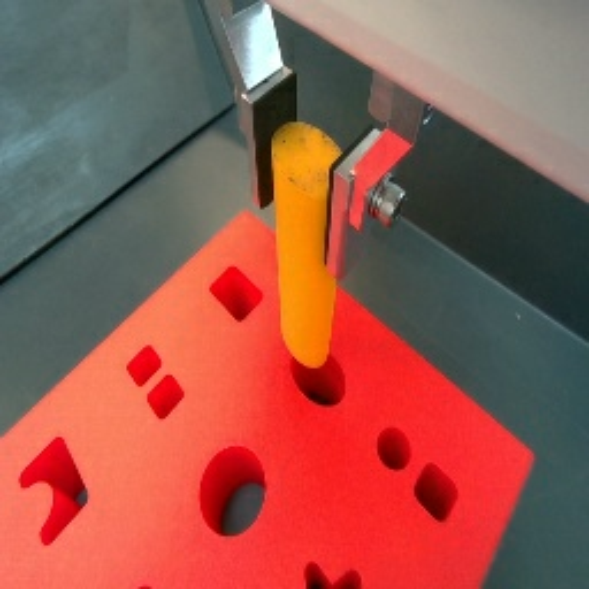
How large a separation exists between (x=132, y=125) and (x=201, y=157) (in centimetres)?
8.1

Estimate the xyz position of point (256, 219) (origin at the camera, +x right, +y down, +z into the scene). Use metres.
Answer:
(-0.025, -0.045, 0.287)

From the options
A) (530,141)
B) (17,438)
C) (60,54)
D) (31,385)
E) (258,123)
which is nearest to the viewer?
(530,141)

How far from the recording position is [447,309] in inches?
11.43

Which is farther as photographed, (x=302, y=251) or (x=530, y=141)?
(x=302, y=251)

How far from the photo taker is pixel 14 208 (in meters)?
0.351

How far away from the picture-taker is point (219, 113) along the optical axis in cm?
45.1

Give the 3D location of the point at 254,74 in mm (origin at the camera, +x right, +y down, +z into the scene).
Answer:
(-12, -58, 127)

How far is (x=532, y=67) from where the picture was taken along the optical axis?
0.189 feet

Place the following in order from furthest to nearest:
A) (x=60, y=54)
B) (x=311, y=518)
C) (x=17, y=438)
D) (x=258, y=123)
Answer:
(x=60, y=54)
(x=17, y=438)
(x=311, y=518)
(x=258, y=123)

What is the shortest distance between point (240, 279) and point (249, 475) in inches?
4.06

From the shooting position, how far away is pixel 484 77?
6.3 centimetres

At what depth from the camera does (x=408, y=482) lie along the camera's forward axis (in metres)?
0.184

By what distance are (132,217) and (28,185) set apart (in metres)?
0.102

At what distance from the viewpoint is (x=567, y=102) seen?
0.184ft

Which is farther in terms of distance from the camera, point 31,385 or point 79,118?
point 79,118

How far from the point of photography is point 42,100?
1.210ft

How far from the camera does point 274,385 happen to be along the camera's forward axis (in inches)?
8.49

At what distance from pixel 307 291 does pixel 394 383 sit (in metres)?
0.084

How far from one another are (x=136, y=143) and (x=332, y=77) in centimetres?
22.5

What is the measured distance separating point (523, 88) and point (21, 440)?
0.266 meters

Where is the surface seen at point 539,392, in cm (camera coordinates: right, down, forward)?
(17.8, 5.2, 25.1)
